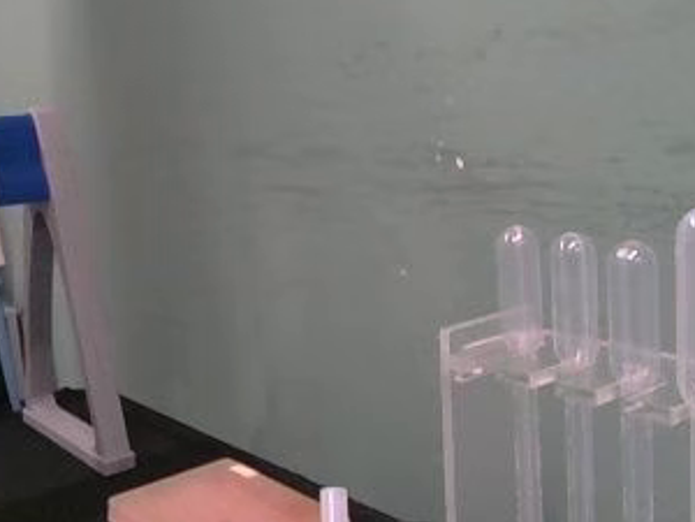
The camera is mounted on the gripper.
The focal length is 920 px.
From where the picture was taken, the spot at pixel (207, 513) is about 48.4cm away.
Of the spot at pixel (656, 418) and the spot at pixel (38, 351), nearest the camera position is the spot at pixel (656, 418).
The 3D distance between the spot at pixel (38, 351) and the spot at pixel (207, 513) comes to 34.5cm.
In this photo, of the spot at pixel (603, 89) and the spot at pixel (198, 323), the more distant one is the spot at pixel (198, 323).
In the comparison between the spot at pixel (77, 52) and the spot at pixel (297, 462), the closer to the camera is the spot at pixel (297, 462).
